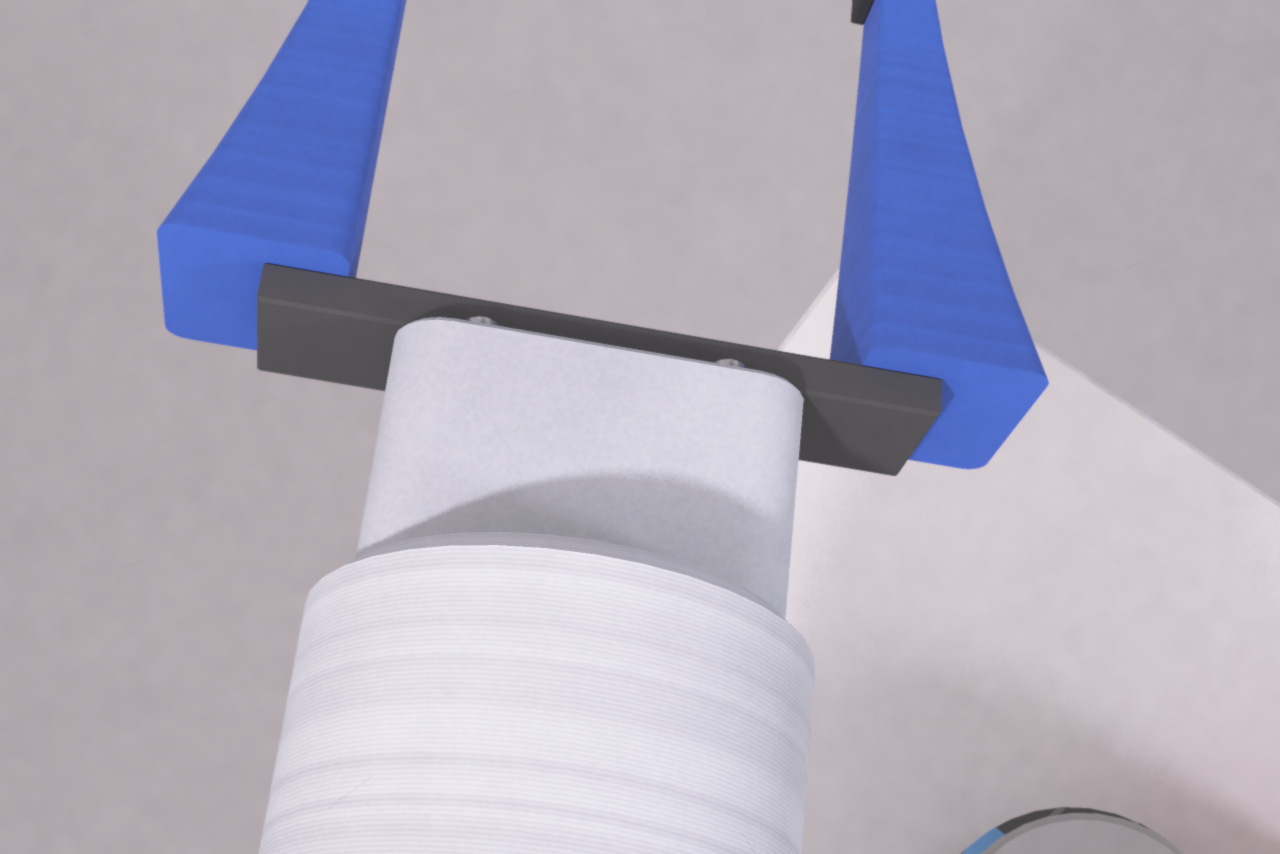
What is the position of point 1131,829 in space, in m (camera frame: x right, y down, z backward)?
(0.129, 0.105, -0.556)

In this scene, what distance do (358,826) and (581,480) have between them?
0.056 metres

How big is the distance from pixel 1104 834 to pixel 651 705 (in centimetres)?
34.1

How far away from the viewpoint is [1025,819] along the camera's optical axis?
1.891ft

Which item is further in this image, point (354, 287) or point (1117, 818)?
point (1117, 818)

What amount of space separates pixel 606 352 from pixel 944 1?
57.16 inches

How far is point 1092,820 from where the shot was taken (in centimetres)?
55.7

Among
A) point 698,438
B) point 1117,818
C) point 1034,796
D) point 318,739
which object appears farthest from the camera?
point 1034,796

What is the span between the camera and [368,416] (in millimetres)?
1604

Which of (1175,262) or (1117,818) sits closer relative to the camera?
(1117,818)

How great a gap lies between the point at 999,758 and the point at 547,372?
0.416m

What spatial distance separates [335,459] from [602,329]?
132.6 centimetres

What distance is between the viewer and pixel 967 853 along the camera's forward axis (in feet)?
1.887

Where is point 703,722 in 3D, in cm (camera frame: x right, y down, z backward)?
(0.7, 3.5, -24.9)

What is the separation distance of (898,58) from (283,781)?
0.469 ft

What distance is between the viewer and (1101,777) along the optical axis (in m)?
0.659

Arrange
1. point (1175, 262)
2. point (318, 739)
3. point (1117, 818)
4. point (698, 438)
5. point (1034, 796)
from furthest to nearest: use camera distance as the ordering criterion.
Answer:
point (1175, 262)
point (1034, 796)
point (1117, 818)
point (698, 438)
point (318, 739)

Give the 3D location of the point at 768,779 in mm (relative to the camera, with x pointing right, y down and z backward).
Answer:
(15, 42, -255)

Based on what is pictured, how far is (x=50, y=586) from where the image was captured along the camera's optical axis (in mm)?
1579

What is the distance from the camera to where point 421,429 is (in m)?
0.274

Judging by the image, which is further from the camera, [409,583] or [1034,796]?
[1034,796]

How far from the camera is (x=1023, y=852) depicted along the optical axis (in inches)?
21.89

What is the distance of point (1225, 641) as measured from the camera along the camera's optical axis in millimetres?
668
